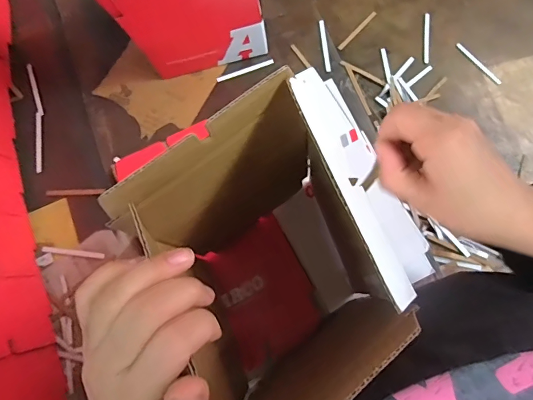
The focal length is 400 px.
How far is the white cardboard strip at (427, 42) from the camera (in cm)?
65.5
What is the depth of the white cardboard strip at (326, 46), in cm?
65.4
